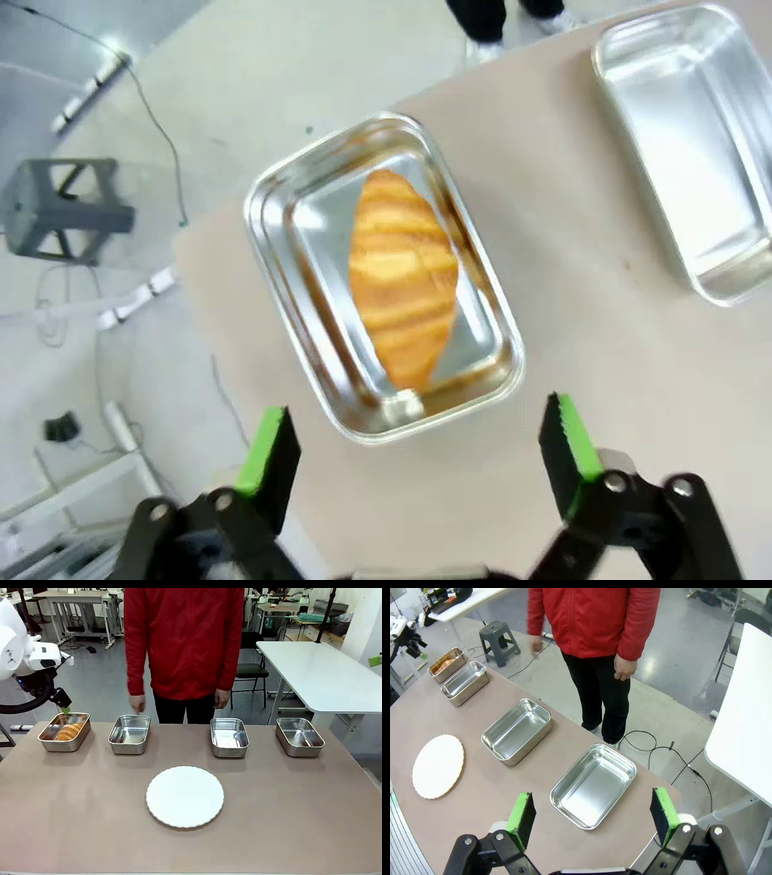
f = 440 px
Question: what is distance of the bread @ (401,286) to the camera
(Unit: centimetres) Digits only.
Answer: 25.9

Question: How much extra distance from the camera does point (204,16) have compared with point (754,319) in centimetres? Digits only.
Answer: 103.1

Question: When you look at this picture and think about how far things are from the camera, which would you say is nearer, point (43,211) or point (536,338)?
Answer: point (536,338)

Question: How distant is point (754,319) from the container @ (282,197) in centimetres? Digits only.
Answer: 36.1

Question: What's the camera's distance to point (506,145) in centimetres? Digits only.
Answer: 27.8

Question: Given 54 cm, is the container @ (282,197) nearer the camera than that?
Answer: Yes

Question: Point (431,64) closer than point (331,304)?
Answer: No

